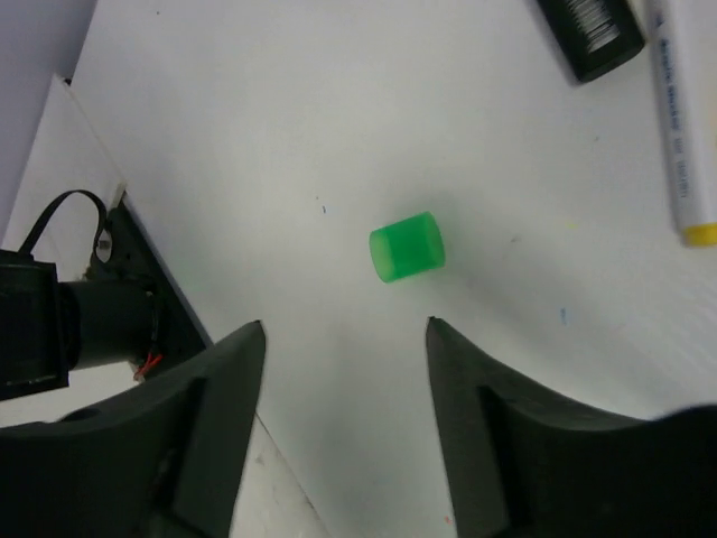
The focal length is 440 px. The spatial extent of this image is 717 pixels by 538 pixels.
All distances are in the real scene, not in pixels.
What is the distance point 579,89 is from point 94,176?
1.333ft

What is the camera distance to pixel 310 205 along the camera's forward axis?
0.256 meters

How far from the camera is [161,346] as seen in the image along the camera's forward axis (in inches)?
12.69

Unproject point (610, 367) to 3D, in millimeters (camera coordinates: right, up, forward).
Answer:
(95, -36, 167)

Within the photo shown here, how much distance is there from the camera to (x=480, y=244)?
19.7 centimetres

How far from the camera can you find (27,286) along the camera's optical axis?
24.8 cm

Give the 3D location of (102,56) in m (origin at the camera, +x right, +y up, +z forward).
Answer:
(-0.240, 0.201, 0.407)

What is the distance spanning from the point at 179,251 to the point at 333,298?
154 millimetres

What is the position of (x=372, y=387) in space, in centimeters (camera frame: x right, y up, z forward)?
(0.6, -6.0, 23.3)

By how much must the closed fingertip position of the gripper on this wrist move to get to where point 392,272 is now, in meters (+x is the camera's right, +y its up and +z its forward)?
(0.020, 0.019, 0.059)

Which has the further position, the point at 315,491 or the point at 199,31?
the point at 199,31

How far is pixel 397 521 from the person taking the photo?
226mm

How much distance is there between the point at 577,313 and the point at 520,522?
12.3 centimetres

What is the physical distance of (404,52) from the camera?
217 mm

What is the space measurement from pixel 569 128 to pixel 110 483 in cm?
18.4

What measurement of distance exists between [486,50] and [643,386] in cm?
15.0

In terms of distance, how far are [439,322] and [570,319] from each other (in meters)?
0.070

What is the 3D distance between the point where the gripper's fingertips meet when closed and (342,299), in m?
0.095

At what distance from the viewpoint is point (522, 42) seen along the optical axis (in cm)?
18.3

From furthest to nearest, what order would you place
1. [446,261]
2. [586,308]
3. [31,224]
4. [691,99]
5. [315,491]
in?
1. [31,224]
2. [315,491]
3. [446,261]
4. [586,308]
5. [691,99]

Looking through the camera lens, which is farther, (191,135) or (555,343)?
(191,135)

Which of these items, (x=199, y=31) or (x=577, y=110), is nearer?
(x=577, y=110)

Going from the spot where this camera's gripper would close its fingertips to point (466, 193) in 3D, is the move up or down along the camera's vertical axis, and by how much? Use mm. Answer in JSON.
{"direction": "up", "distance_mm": 55}

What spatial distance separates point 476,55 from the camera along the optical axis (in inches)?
7.69

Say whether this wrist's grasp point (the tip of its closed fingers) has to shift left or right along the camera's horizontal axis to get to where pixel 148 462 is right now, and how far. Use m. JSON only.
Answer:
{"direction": "left", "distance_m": 0.027}

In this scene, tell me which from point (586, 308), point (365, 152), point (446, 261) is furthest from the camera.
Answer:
point (365, 152)

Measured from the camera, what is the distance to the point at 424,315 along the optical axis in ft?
0.702
